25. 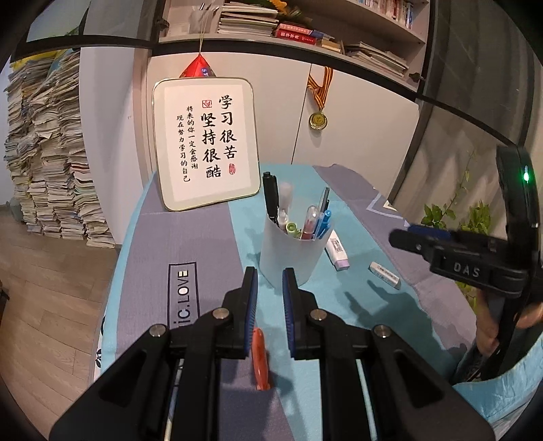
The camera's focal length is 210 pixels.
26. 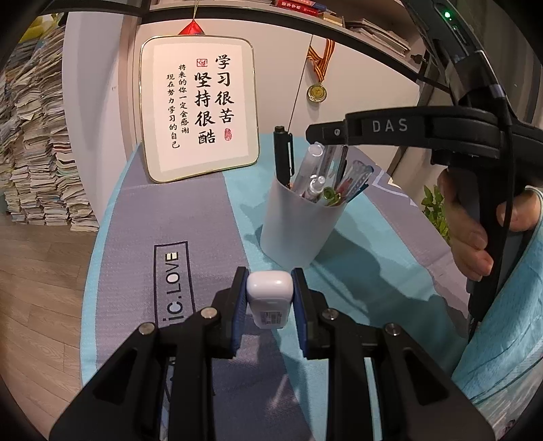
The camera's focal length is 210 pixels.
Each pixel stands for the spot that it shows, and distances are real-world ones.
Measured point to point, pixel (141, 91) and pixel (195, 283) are 26.8 centimeters apart.
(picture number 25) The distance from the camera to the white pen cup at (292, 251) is 20.8 centimeters.
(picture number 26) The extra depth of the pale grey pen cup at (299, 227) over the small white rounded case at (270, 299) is 6.7 centimeters.
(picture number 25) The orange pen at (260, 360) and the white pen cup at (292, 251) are 11.4 centimeters apart.
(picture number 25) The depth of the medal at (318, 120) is 63.0 centimeters.
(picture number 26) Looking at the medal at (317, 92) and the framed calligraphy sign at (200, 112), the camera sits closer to the framed calligraphy sign.
